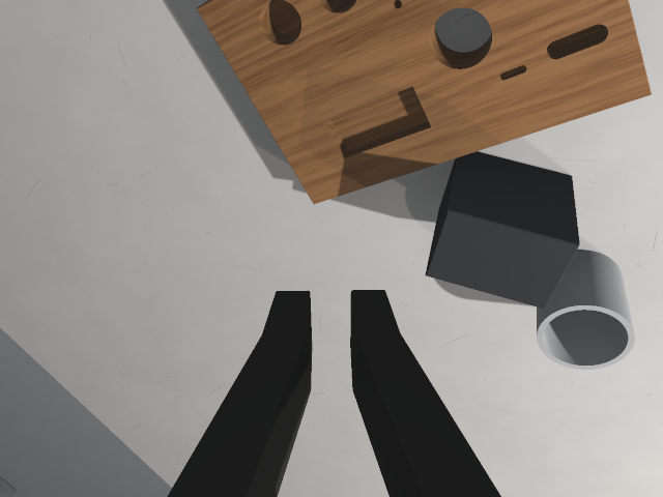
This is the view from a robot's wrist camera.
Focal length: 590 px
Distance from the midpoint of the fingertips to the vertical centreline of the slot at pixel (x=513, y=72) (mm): 45
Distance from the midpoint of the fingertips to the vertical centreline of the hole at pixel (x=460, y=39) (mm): 16
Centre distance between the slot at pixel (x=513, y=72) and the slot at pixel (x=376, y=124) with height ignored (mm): 79
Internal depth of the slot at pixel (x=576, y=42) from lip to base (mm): 17
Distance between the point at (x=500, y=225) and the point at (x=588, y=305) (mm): 86
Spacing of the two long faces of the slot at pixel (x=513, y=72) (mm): 4
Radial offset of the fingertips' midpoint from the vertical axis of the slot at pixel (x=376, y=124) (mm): 54
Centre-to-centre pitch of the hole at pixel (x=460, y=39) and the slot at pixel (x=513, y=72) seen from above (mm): 32
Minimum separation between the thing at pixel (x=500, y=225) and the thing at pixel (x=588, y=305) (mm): 18
